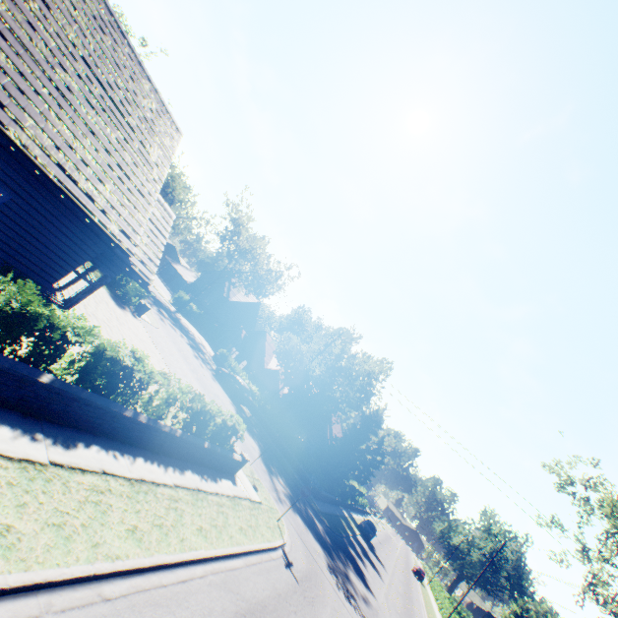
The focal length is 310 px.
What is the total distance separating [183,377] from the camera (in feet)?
64.1

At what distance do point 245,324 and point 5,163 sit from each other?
56196 millimetres

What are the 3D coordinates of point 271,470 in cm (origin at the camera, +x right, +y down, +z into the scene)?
(-256, 1088, 2115)

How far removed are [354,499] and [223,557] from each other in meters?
38.8

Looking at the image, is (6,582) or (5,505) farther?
(5,505)

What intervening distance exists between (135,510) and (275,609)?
547cm

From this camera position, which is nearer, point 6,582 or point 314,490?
point 6,582

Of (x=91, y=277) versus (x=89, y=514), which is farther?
(x=91, y=277)

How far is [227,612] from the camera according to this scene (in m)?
7.28

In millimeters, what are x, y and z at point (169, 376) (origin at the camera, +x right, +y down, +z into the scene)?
(-4377, 2121, 9906)

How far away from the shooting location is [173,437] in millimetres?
10124

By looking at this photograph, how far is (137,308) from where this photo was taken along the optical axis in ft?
71.3

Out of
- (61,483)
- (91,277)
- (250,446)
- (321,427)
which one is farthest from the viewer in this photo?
(321,427)

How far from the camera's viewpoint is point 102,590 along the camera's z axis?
515 centimetres

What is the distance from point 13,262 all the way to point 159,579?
7.79 metres

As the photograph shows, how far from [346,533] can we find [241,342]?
94.3 ft

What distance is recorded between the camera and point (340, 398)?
114ft

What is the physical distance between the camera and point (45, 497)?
17.6ft

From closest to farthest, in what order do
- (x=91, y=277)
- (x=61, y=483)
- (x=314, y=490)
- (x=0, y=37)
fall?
(x=61, y=483) → (x=0, y=37) → (x=91, y=277) → (x=314, y=490)

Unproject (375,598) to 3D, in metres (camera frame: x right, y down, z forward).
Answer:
(4.11, 18.00, 19.52)

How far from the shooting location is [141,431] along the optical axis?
29.6ft

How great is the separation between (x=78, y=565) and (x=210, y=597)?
360cm

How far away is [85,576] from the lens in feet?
16.3
